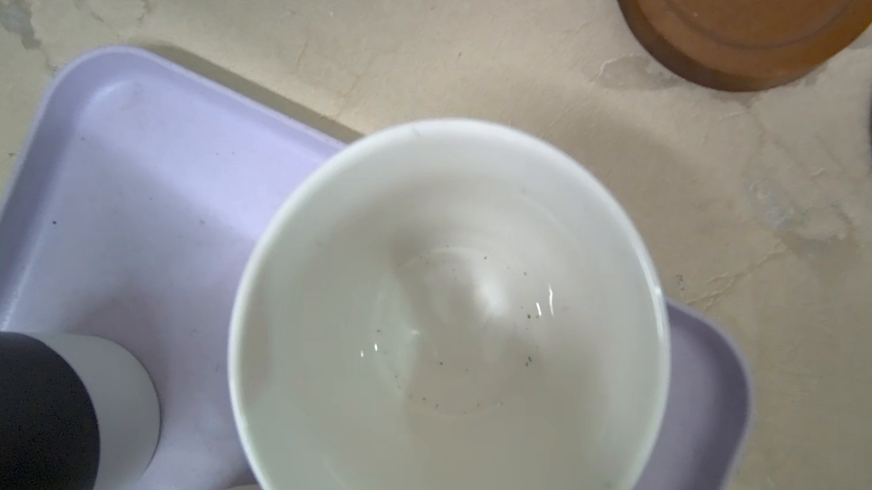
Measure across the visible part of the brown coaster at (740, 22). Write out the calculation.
True span ≈ 9.1 cm
Edges: (627, 23), (869, 23)
Apparent span = 869 - 627 = 242 px
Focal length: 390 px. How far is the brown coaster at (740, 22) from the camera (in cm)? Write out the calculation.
Distance from the camera = focal length × true span / apparent span = 390 × 9.1 / 242 = 14.7 cm
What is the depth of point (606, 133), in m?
0.164
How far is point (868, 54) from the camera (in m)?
0.161
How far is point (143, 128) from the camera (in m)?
0.168
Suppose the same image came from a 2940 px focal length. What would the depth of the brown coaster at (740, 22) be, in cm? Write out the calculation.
Distance from the camera = focal length × true span / apparent span = 2940 × 9.1 / 242 = 110.6 cm
